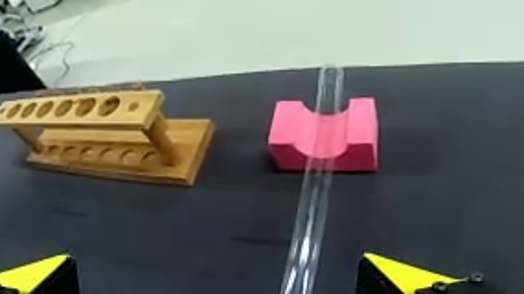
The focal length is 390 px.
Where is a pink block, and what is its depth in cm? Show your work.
Position in the image: (348, 138)
Edges: (269, 134), (377, 134)
Apparent size = 377 − 269 = 108 px
Actual size ≈ 8.0 cm
Depth = focal length × actual size / apparent size = 390 × 8.0 / 108 = 28.9 cm
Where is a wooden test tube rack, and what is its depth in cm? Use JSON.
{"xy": [70, 142], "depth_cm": 42.0}
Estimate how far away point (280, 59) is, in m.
1.717
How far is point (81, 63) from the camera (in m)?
2.367
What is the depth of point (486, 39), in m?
1.382
